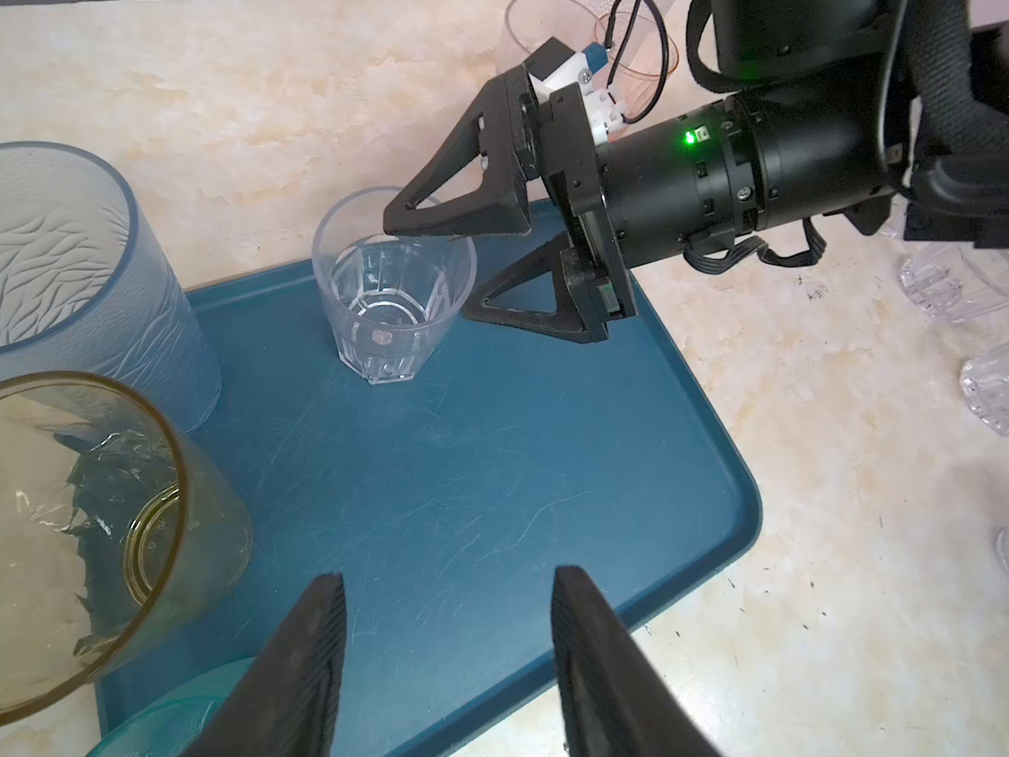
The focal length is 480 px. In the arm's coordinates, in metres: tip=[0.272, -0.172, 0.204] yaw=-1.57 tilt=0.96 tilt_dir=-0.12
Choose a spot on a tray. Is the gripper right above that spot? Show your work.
Tray: at (549, 452)
Where the gripper would land: (384, 600)
Offset right in the image ≈ 0.103 m
Offset up in the image ≈ 0.077 m
Image right, in the arm's axes = (cos(yaw), sin(yaw)) = (cos(-1.57), sin(-1.57)) = (0.001, -1.000)
Image up, in the arm's axes = (-sin(yaw), cos(yaw)) = (1.000, 0.001)
Move = offset right × image right + offset up × image up = 0.103 × (0.001, -1.000) + 0.077 × (1.000, 0.001) = (0.077, -0.103) m
Goal = tip + move = (0.272, -0.172) + (0.077, -0.103) = (0.349, -0.275) m
Distance to move = √(0.077² + (-0.103)²) = 0.129 m
Lined up (within 0.02 m)? 0.129 ≥ 0.02, so no
